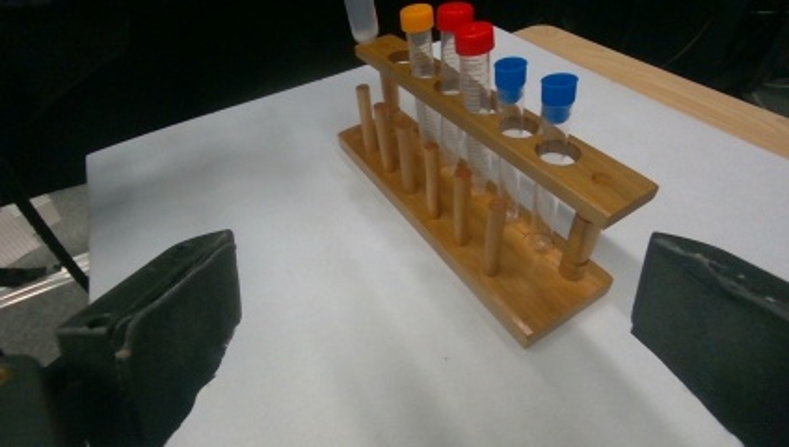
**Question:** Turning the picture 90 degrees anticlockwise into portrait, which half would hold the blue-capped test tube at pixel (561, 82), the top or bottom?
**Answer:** Top

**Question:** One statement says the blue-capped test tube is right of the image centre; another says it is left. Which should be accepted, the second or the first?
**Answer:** The first

